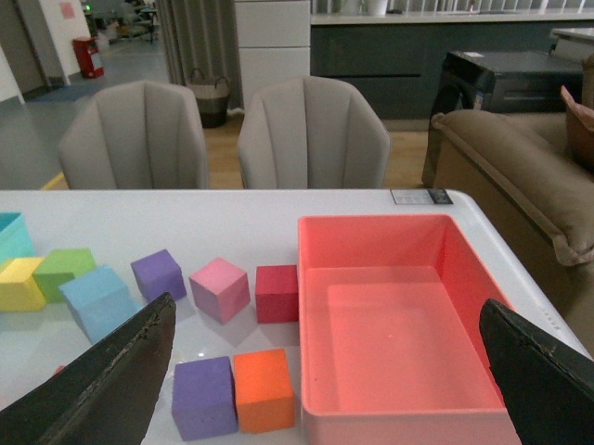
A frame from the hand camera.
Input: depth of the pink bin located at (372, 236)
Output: 608 millimetres.
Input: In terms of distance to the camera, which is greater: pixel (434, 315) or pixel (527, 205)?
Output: Pixel (527, 205).
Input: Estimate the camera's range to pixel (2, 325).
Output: 543 millimetres.
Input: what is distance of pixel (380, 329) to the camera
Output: 528 millimetres.
